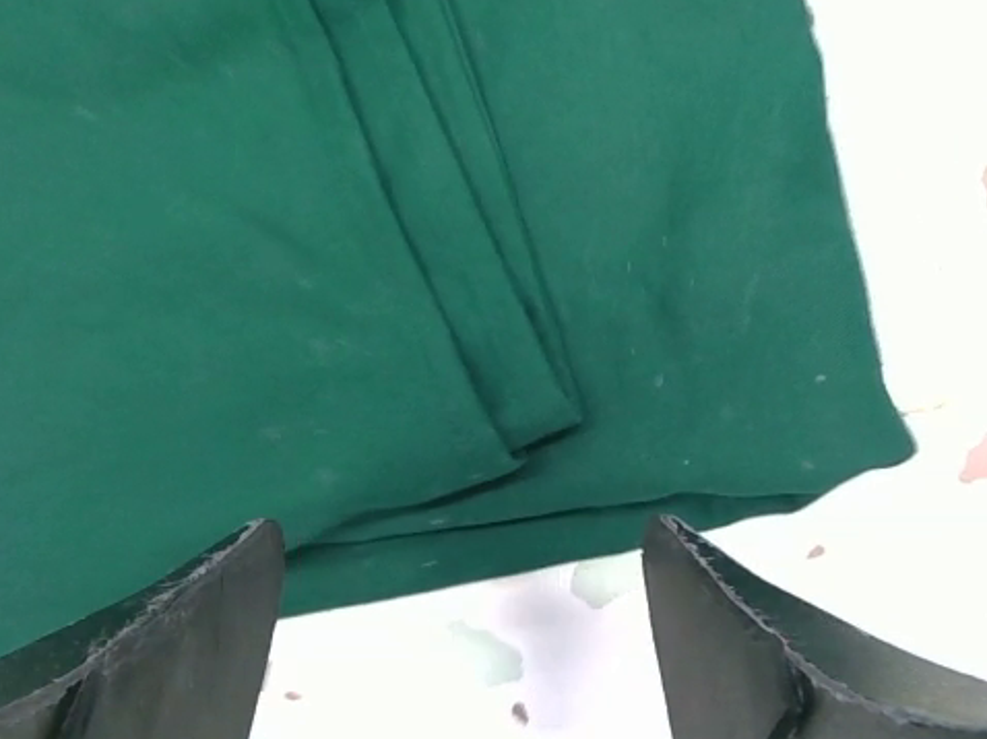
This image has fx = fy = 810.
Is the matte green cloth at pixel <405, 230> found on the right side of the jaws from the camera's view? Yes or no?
no
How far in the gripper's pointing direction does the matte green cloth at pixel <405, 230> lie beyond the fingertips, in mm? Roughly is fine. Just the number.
83
